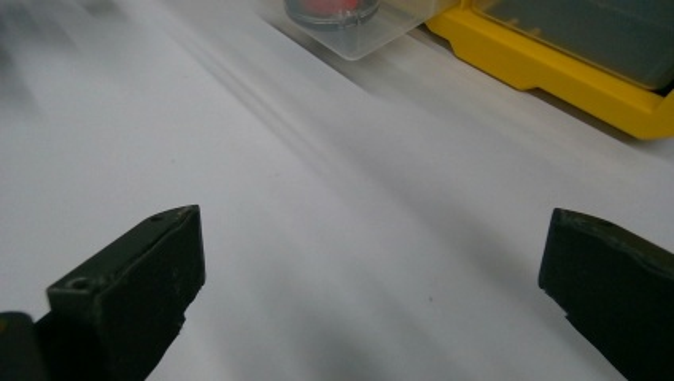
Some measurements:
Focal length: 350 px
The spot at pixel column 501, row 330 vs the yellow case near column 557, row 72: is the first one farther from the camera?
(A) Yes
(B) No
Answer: B
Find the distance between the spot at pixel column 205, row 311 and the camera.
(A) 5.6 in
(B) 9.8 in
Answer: A
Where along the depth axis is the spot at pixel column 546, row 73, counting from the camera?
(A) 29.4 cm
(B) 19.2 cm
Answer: B
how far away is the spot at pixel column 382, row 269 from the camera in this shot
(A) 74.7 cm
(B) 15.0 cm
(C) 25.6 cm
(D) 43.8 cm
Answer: B
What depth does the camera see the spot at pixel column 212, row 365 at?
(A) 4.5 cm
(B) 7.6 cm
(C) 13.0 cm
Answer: C
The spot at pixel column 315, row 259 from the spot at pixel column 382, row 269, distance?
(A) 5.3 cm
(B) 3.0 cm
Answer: B
